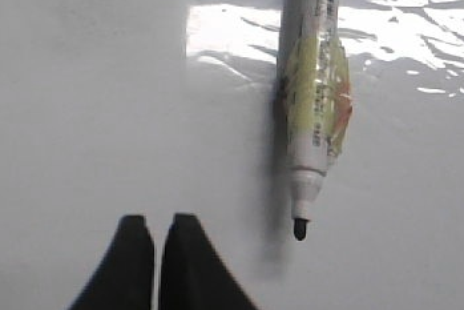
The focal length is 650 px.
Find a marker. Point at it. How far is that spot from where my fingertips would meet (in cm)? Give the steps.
Where the fingertips would meet: at (156, 262), depth ~ 11.6 cm
Marker: at (315, 79), depth ~ 26.0 cm
Ahead = object depth - fingertip depth = 26.0 - 11.6 = 14.4 cm
Right of the fingertips ~ 6.2 cm
Down from the fingertips ~ -3.2 cm
Distance = sqrt(ahead**2 + right**2 + down**2) = sqrt(14.4**2 + 6.2**2 + (-3.2)**2) = 16.0 cm
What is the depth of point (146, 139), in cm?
27.4
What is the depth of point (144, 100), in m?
0.281
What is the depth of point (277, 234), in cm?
26.3
